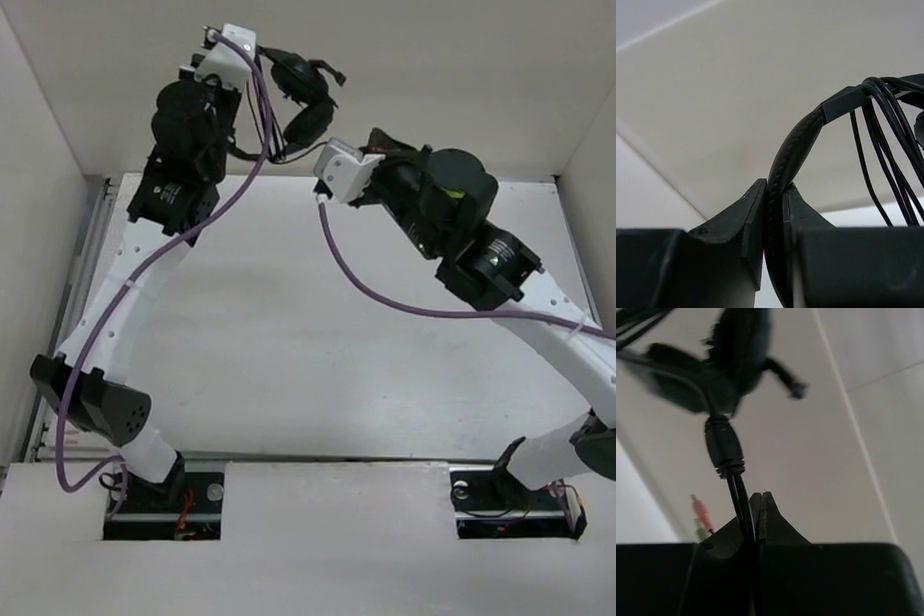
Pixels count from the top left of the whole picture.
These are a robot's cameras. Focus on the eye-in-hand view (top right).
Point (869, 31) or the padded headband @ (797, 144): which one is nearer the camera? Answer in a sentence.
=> The padded headband @ (797, 144) is nearer the lens.
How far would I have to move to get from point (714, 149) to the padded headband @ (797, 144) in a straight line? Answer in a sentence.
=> I get 17.8 inches.
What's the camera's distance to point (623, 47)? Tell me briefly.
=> Close to 16.6 inches.
